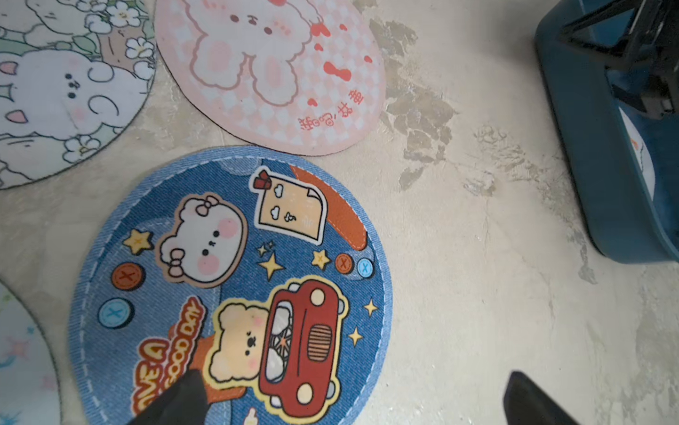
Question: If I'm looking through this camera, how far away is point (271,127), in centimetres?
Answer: 22.2 centimetres.

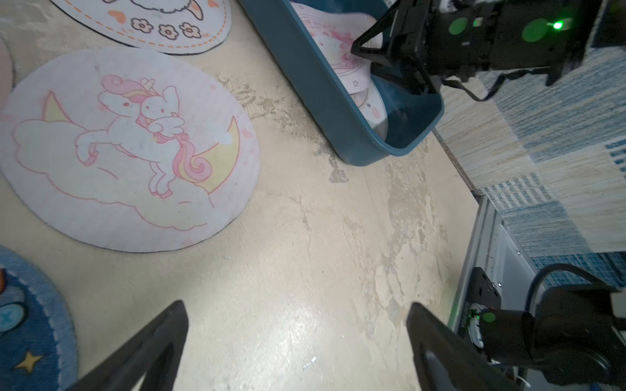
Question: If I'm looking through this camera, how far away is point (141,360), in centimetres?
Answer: 6.8 centimetres.

